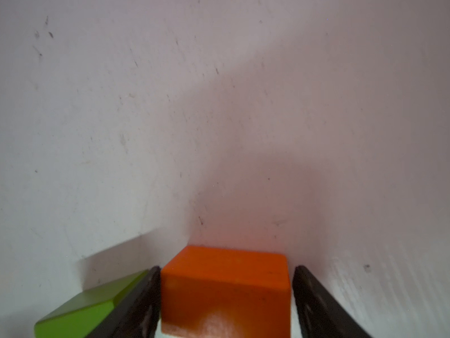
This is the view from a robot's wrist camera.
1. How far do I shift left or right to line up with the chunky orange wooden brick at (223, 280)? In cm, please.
0.4 left
